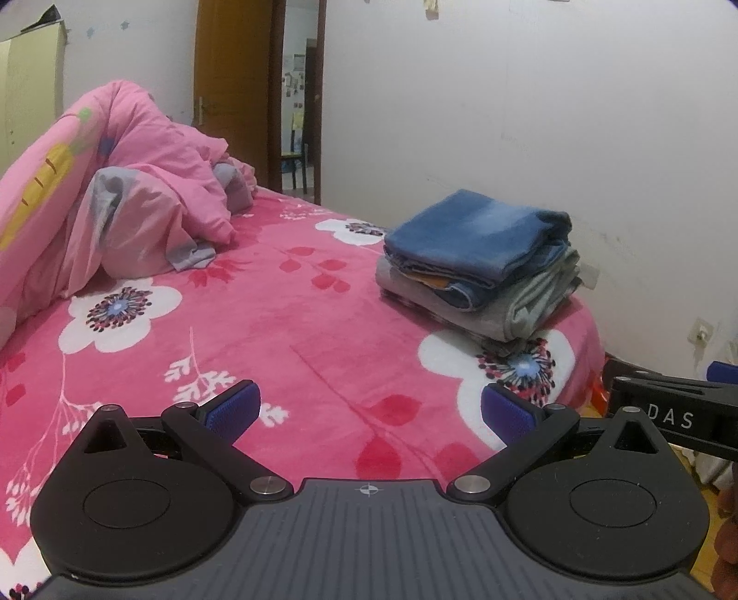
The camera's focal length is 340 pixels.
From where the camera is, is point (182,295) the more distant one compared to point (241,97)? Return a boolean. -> false
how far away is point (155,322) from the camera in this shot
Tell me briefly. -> About 16.5 inches from the camera.
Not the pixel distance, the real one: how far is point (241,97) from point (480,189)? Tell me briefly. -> Estimated: 66.7 inches.
